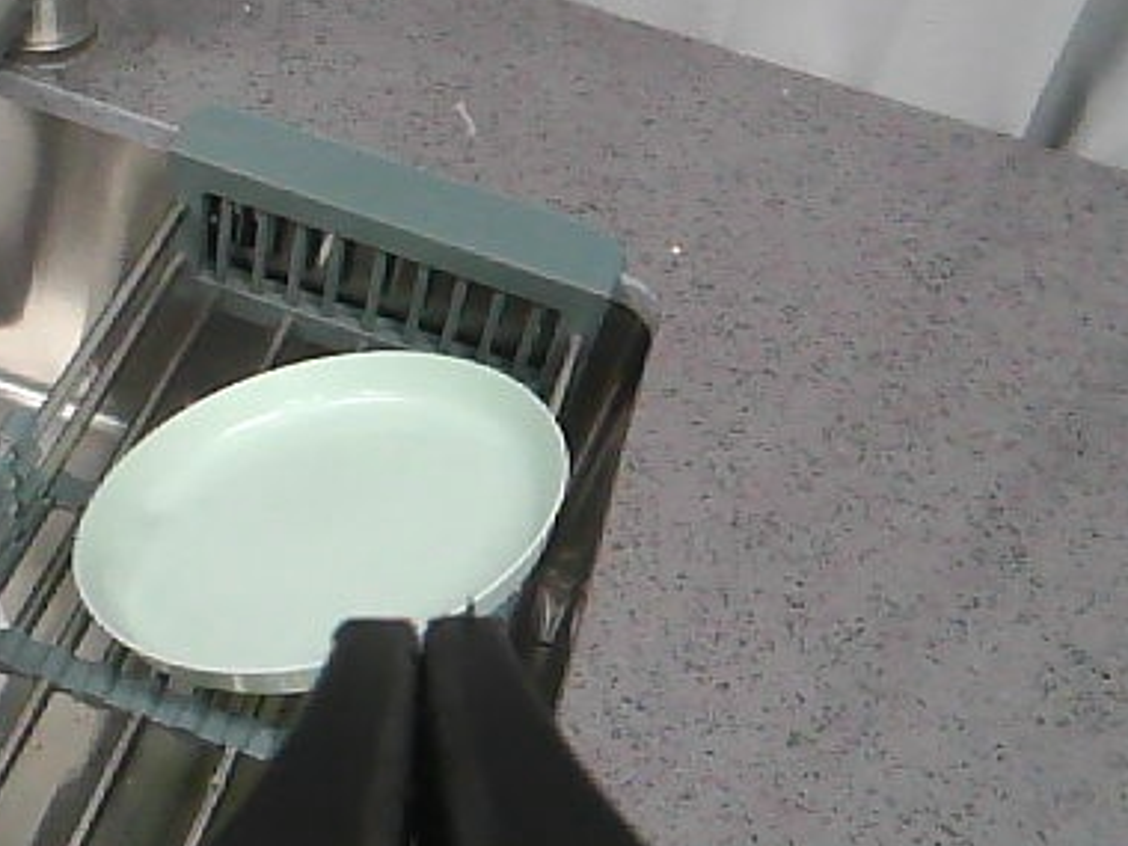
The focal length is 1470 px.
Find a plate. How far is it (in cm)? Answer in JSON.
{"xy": [319, 494], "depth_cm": 56.7}
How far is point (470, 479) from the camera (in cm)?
55.1
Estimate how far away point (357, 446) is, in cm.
58.2
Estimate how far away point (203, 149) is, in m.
0.60
